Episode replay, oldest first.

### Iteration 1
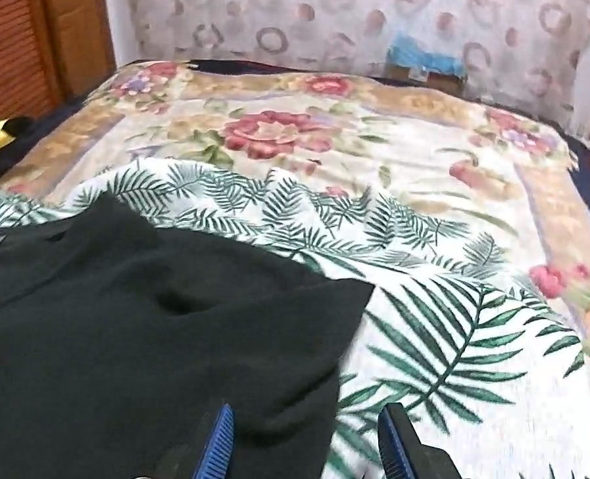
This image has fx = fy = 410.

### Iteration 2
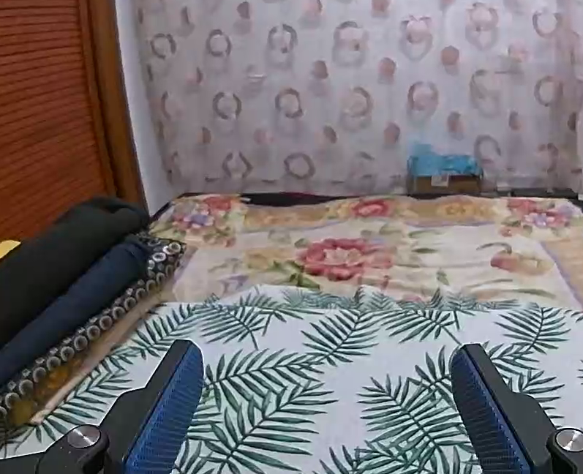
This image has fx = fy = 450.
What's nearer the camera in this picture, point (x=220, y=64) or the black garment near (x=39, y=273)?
The black garment near (x=39, y=273).
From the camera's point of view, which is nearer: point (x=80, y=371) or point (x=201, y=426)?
Point (x=201, y=426).
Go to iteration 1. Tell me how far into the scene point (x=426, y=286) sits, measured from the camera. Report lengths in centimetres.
19.3 centimetres.
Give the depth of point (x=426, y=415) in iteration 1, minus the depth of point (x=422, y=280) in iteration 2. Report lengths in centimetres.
-91.5 centimetres.
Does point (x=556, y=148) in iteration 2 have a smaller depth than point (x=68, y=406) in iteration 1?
No.
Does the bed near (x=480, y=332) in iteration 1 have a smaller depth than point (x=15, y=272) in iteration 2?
Yes.
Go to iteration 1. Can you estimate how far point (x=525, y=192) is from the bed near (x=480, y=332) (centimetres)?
74.8 centimetres.
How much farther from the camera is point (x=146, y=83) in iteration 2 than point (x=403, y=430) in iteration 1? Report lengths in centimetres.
216.2 centimetres.
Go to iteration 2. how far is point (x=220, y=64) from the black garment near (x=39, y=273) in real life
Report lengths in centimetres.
194.7 centimetres.
